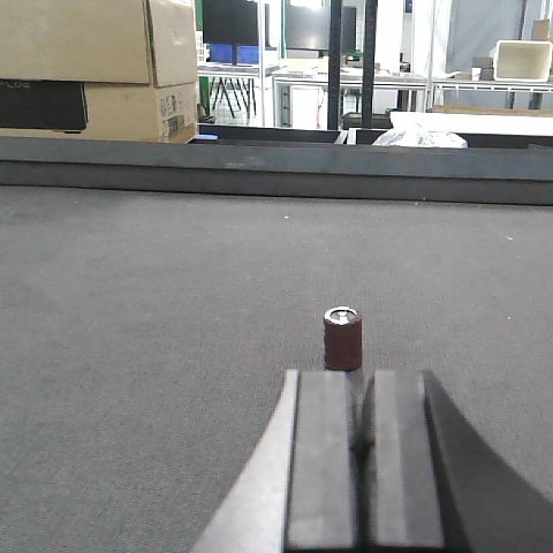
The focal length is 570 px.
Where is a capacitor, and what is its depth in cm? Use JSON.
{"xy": [342, 336], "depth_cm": 42.2}
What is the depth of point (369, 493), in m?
0.083
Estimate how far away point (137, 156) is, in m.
0.892
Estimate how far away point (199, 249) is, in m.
0.678
